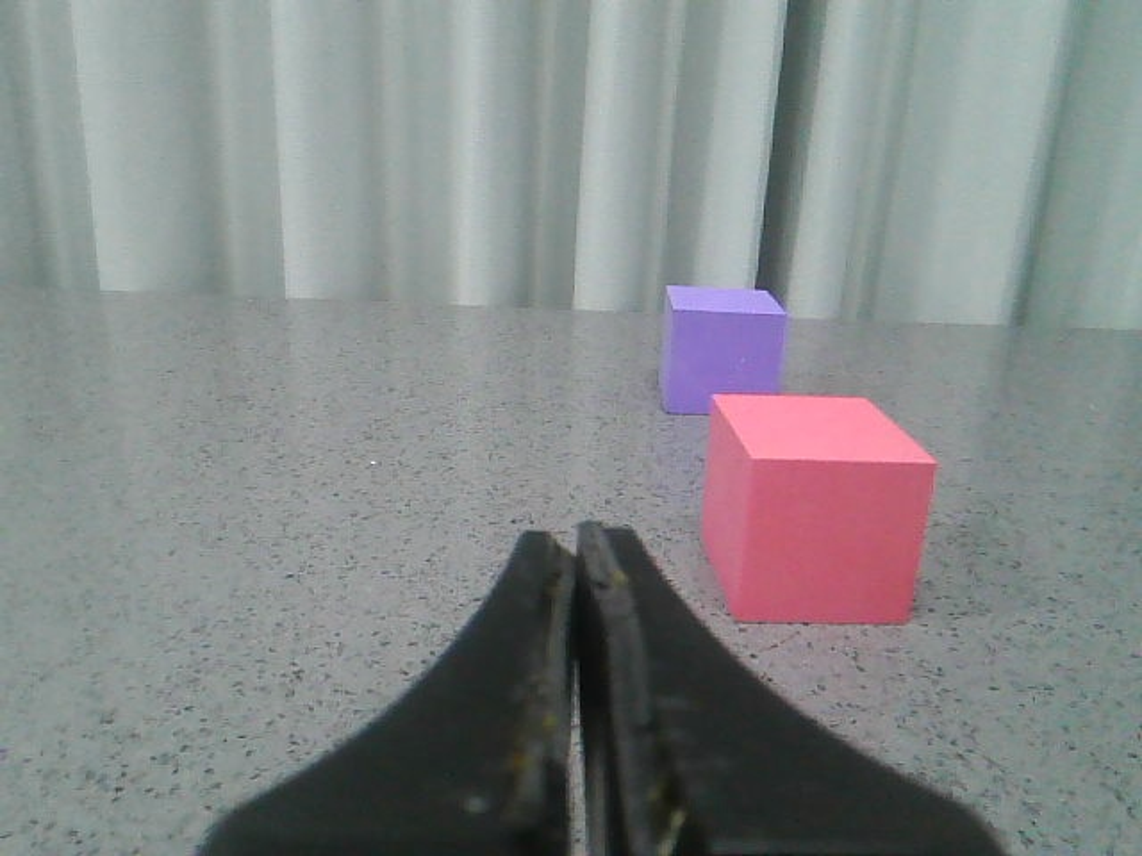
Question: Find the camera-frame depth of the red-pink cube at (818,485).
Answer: 11.1 in or so.

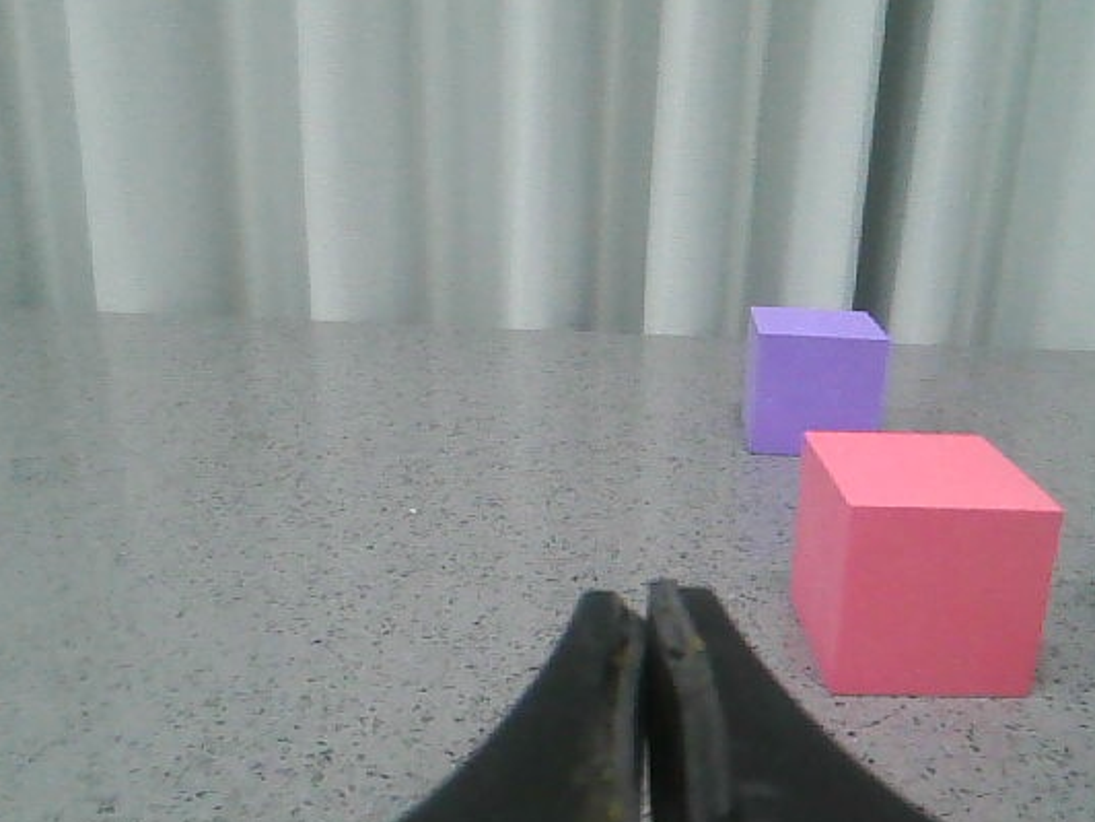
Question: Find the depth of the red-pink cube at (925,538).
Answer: 11.1 in or so.

